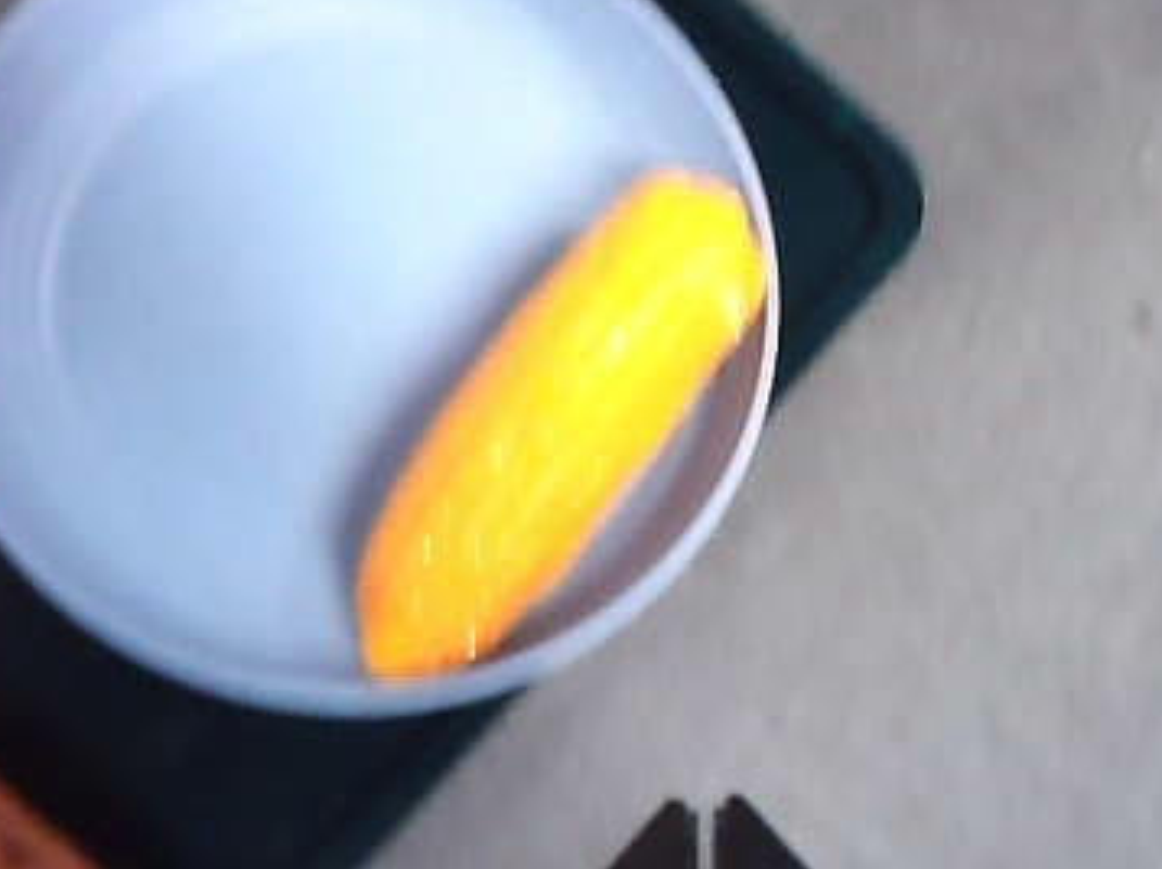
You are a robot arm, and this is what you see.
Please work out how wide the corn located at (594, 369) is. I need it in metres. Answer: 0.047 m
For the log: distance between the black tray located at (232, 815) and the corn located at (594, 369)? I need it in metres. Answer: 0.133 m
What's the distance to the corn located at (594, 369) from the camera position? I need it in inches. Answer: 13.7 in
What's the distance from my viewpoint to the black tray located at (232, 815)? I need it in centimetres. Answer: 34.4 cm
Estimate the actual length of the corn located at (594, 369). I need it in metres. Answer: 0.148 m
